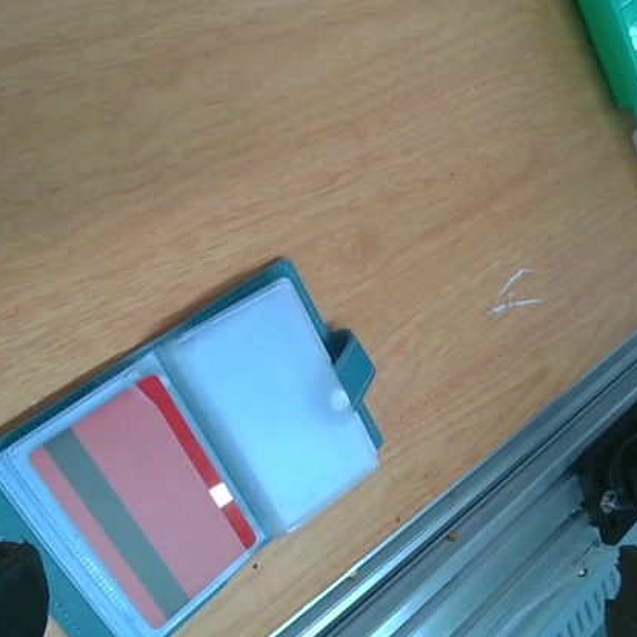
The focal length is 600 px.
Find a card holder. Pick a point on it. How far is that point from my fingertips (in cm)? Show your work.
Where the fingertips would meet: at (325, 578), depth ≈ 9.5 cm
Card holder: at (208, 445), depth ≈ 24.6 cm
Forward = object depth - fingertip depth = 24.6 - 9.5 = 15.1 cm
Right of the fingertips ≈ -4.7 cm
Down from the fingertips ≈ -0.1 cm
Distance = √(forward² + right² + down²) = √(15.1² + (-4.7)² + (-0.1)²) = 15.8 cm
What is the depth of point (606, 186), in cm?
41.0
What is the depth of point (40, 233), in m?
0.21
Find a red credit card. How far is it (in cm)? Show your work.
Location: (130, 473)
Edge pixels: (90, 543), (210, 460)
Size in pixels = √((210 - 90)² + (543 - 460)²) = 146 px
Real size ≈ 5.3 cm
Distance = focal length · real size / size in pixels = 600 · 5.3 / 146 = 21.8 cm
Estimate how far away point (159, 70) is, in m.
0.23
